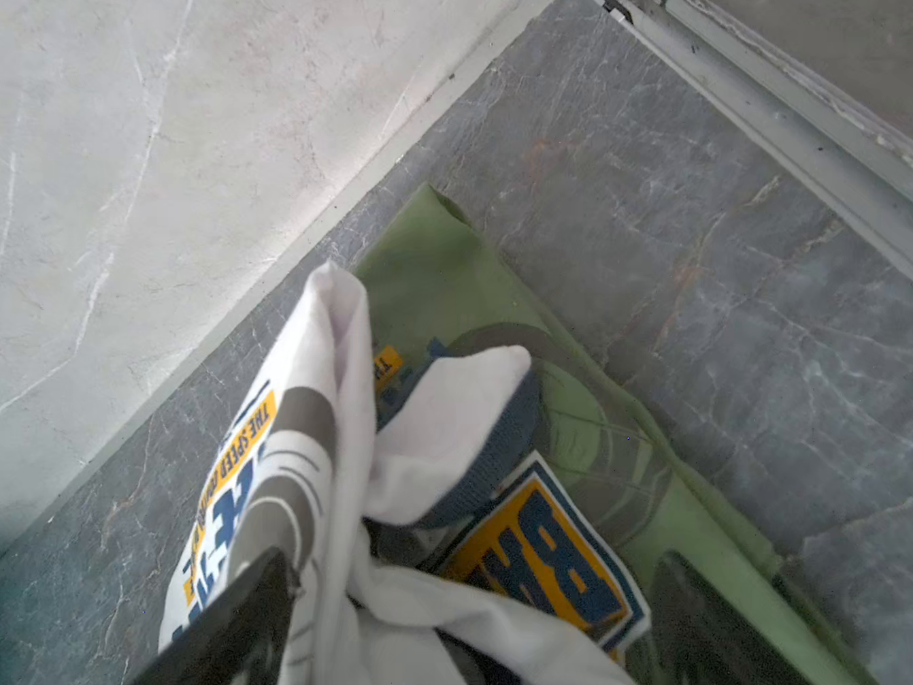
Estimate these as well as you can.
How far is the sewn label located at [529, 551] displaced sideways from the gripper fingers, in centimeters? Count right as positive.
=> +1.9
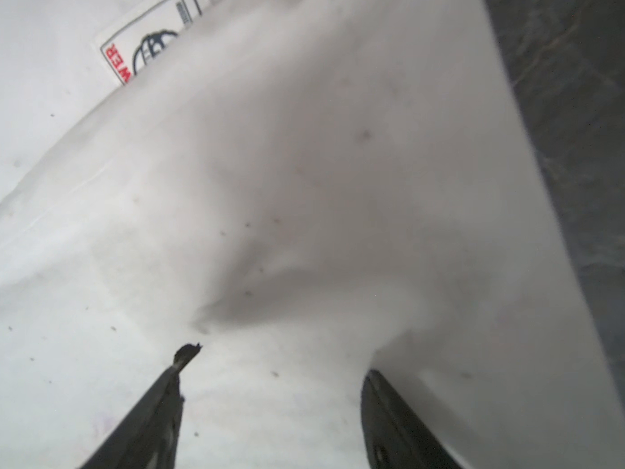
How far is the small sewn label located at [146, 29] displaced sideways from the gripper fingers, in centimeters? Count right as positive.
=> -3.8
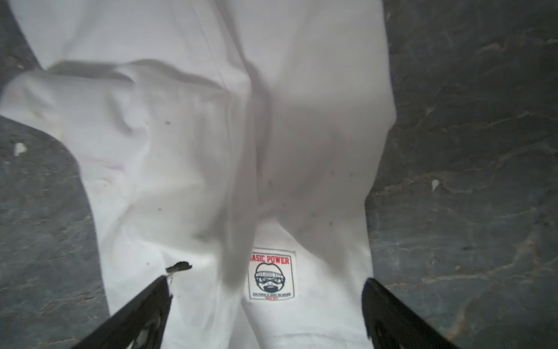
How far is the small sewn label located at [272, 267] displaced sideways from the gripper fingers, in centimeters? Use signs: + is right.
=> +0.4
